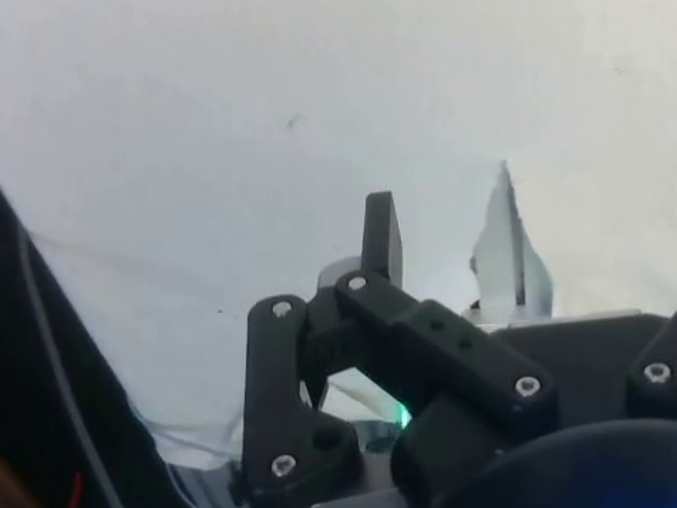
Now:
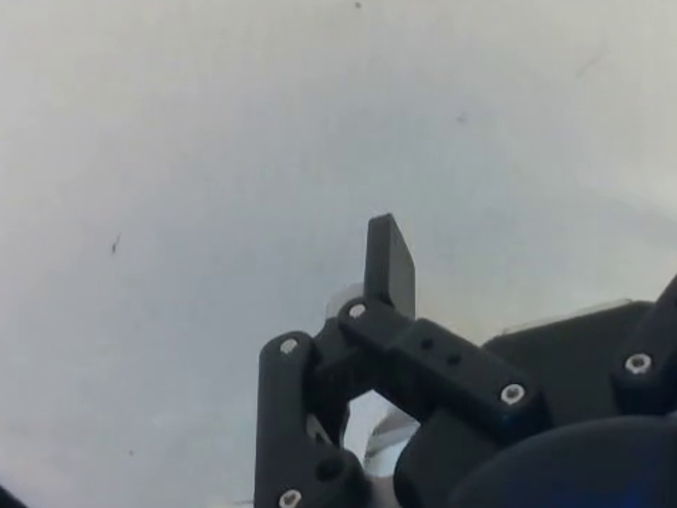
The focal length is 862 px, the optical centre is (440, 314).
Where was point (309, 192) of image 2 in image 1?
[471, 105]
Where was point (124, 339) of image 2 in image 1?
[262, 206]
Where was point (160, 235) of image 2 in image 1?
[333, 119]
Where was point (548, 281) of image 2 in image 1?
[631, 217]
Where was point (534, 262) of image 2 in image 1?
[626, 199]
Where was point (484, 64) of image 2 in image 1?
[651, 26]
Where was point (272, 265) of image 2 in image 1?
[415, 163]
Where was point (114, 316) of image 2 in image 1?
[262, 184]
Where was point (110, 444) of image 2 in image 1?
[205, 302]
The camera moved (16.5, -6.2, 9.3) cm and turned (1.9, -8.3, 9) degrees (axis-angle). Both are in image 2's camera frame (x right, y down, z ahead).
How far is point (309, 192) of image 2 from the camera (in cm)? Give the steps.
In image 1: (471, 105)
Lens distortion: small
With the camera's turn undone = (471, 105) rotated by (-1.9, 8.3, -9) degrees = (565, 120)
Shift in x = 565 - 309 = 256 px
Pixels from centre = 565 - 440 = 125 px
Depth = (focal length × move right - pixels from centre × move ahead) / shift = (862 × 16.5 - 125 × 9.3) / 256 = (14223 - 1162.5) / 256 = 13060.5 / 256 = 51.0 cm
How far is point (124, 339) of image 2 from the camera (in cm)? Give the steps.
In image 1: (262, 206)
Lens distortion: small
With the camera's turn undone = (262, 206) rotated by (-1.9, 8.3, -9) degrees = (377, 256)
Shift in x = 377 - 124 = 253 px
Pixels from centre = 377 - 440 = -63 px
Depth = (focal length × move right - pixels from centre × move ahead) / shift = (862 × 16.5 - (-63) × 9.3) / 253 = (14223 - (-585.9)) / 253 = 14808.9 / 253 = 58.5 cm
